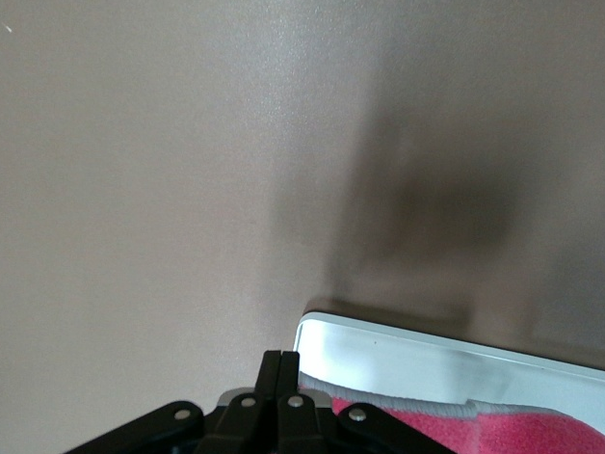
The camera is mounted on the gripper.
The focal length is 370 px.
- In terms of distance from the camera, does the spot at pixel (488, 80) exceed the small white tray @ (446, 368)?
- no
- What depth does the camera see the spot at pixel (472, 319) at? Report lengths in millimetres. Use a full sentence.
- From the viewpoint of this photo, the spot at pixel (472, 319) is 227 millimetres away.
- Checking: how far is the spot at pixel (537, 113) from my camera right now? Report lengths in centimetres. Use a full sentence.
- The spot at pixel (537, 113) is at a depth of 17.9 centimetres.
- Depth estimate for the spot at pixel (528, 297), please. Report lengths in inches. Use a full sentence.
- The z-distance from the camera to the spot at pixel (528, 297) is 8.5 inches.
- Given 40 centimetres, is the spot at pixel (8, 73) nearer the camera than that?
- yes
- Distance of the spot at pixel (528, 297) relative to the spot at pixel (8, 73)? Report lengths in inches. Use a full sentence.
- The direct distance between the spot at pixel (8, 73) and the spot at pixel (528, 297) works out to 12.6 inches.
